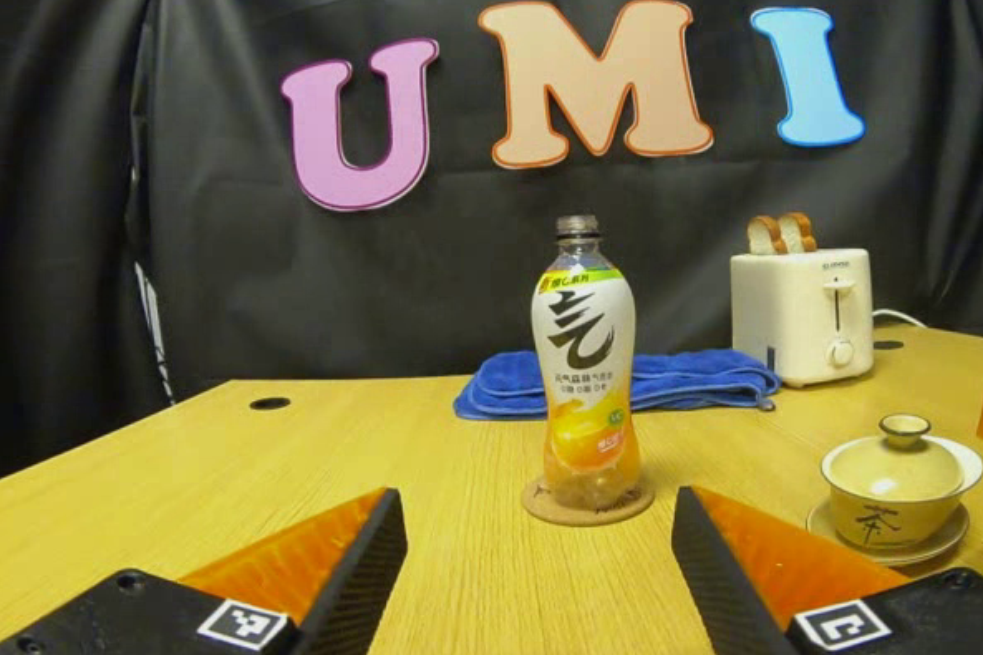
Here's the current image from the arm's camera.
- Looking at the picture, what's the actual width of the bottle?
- 5.4cm
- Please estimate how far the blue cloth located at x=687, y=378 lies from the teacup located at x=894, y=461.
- 31.1cm
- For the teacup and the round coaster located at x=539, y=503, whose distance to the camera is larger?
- the round coaster
